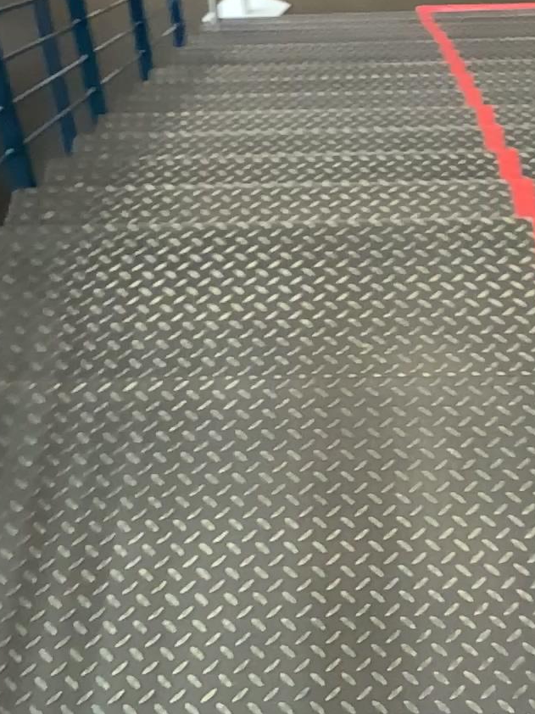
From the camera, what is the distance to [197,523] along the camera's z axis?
7.39 ft

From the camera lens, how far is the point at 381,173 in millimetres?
3235

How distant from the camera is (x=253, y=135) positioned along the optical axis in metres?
3.69

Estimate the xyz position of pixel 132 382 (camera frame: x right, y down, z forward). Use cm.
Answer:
(-24, 4, 245)

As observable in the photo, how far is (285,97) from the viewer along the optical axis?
13.7ft

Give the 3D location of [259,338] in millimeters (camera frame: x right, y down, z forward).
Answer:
(-13, -34, 2498)

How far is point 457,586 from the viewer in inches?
84.4

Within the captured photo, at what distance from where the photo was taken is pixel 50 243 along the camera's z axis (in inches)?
111

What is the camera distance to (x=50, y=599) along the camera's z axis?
2174 mm

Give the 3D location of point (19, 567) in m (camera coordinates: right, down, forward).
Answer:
(-0.39, 0.33, 2.21)

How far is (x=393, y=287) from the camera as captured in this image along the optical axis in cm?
257

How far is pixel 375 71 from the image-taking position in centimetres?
451
